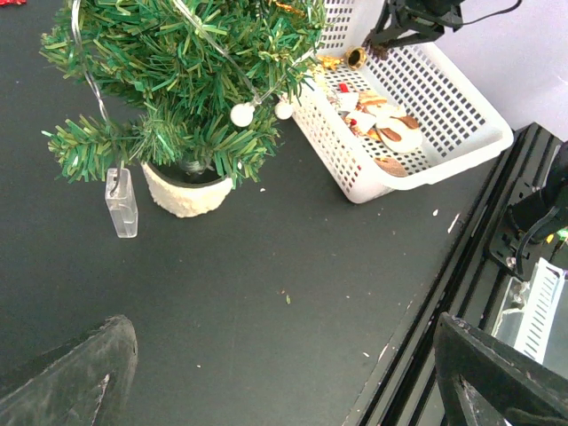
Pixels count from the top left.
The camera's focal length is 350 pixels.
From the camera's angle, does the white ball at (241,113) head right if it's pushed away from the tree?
Yes
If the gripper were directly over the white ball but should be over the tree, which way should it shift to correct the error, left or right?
Left
